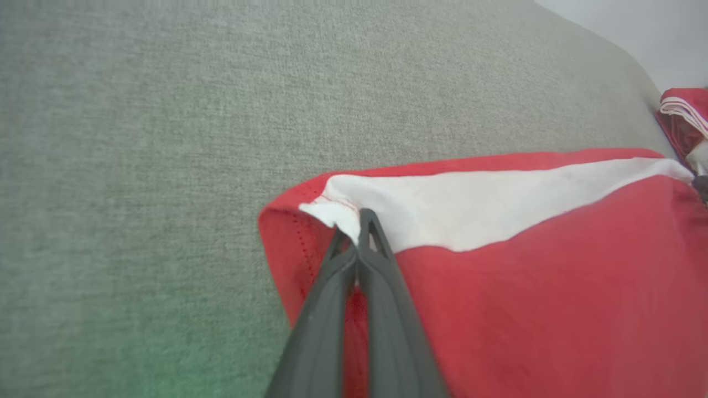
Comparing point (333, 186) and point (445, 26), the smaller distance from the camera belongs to point (333, 186).
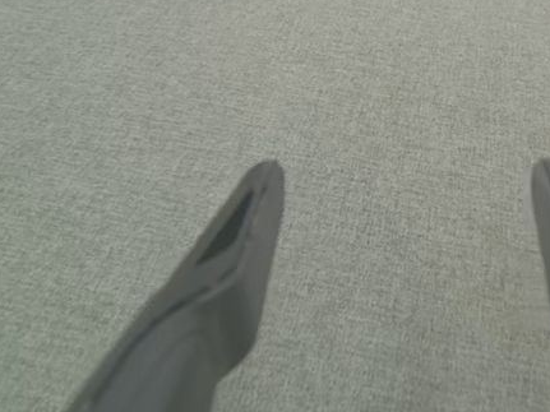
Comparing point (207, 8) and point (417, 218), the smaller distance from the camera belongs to point (417, 218).
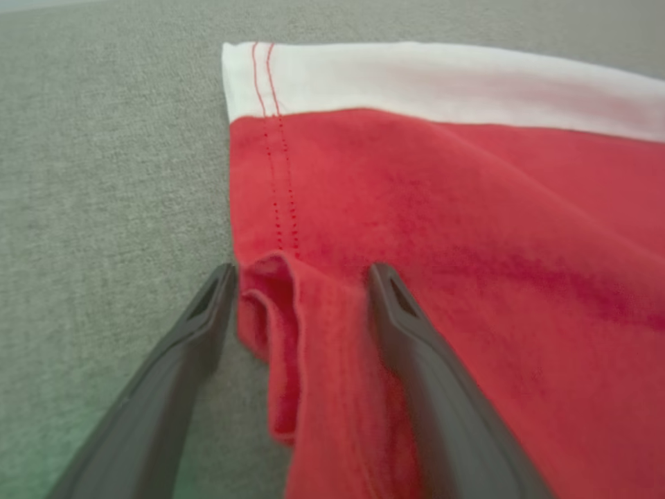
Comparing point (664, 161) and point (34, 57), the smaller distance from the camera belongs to point (34, 57).
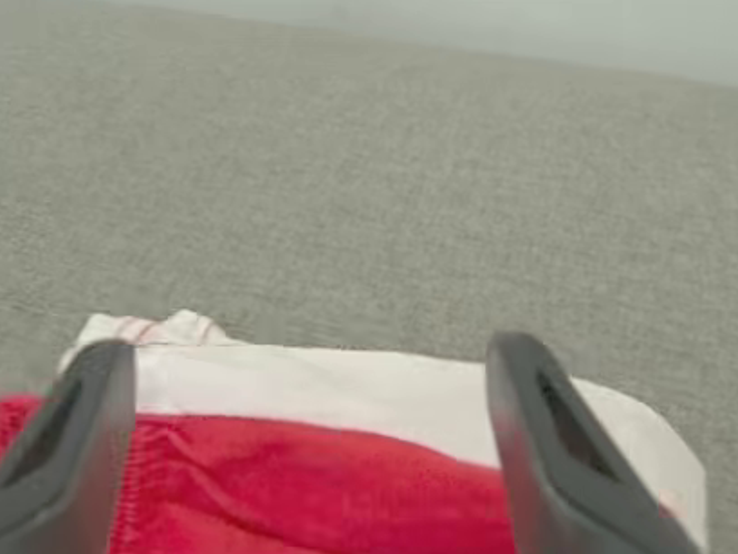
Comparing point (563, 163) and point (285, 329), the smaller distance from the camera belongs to point (285, 329).
